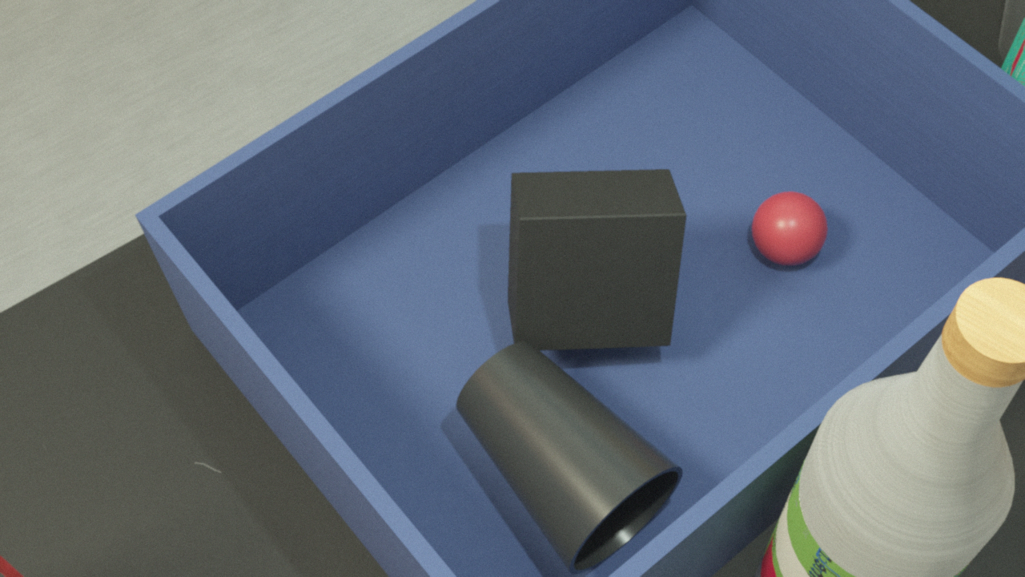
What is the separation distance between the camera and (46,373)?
73.5 cm

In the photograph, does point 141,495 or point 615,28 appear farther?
point 615,28

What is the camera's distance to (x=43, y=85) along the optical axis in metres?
1.776

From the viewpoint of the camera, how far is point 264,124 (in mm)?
1732

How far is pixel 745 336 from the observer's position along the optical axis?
2.407 ft

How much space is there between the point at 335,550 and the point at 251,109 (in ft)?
3.819

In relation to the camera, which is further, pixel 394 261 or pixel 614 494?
pixel 394 261

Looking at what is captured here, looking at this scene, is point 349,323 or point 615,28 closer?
point 349,323

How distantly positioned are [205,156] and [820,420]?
1276mm

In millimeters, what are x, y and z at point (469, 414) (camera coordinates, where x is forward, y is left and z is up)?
(661, 22, -65)

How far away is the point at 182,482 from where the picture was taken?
0.700 meters

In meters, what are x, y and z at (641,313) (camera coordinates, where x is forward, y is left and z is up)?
(0.683, -0.069, -0.013)

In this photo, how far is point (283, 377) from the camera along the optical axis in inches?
23.48

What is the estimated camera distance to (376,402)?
718 mm

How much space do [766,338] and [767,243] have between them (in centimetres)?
5.4

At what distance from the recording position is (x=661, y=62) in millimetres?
838

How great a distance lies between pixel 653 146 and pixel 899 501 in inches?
15.00
